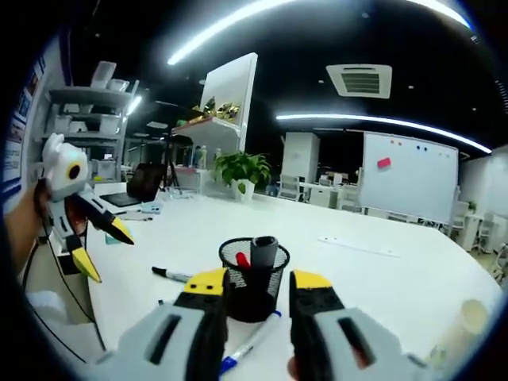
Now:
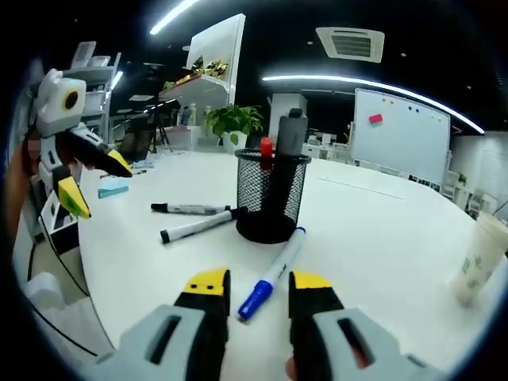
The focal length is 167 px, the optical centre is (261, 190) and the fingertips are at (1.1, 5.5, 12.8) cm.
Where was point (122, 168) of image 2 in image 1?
[125, 237]
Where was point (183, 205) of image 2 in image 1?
[180, 275]
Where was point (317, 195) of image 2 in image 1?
[316, 260]
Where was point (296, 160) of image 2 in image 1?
[270, 270]
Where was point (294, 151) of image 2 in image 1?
[267, 263]
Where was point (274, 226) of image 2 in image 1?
[256, 303]
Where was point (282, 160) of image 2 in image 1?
[257, 270]
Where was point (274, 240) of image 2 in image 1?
[254, 318]
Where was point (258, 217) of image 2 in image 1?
[244, 294]
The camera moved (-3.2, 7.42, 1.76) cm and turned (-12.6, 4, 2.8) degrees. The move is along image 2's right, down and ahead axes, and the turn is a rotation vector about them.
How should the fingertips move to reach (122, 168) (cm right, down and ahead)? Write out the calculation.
Match in image 1: (125, 237)
Lens distortion: too large to triangulate
Estimated depth ≈ 17.2 cm
Right of the camera ≈ -19.3 cm
Down from the camera ≈ -3.1 cm
Offset = (right, down, depth) - fingertips = (-19.3, -3.1, 17.2) - (1.1, 5.5, 12.8) = (-20.4, -8.6, 4.4) cm
Would the fingertips close on that exact spot? no
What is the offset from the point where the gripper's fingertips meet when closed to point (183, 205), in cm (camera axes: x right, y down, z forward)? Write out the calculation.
Match in image 1: (180, 275)
Lens distortion: too large to triangulate
Estimated depth ≈ 23.1 cm
Right of the camera ≈ -11.6 cm
Down from the camera ≈ 2.3 cm
Offset = (right, down, depth) - fingertips = (-11.6, 2.3, 23.1) - (1.1, 5.5, 12.8) = (-12.7, -3.2, 10.3) cm
Would the fingertips close on that exact spot? no
